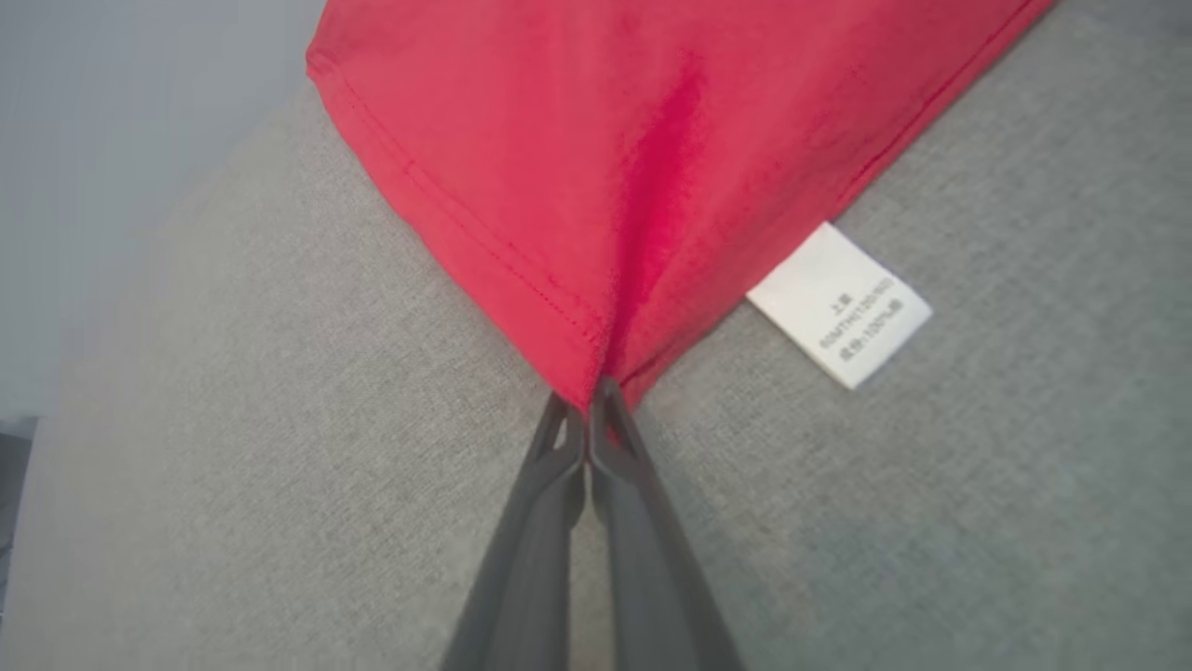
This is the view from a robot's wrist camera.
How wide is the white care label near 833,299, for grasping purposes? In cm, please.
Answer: 3.2 centimeters
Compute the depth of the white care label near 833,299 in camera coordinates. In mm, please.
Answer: 103 millimeters
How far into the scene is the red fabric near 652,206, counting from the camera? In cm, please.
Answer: 11.6 centimeters
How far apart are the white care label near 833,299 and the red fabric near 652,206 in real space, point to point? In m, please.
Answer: 0.049 meters
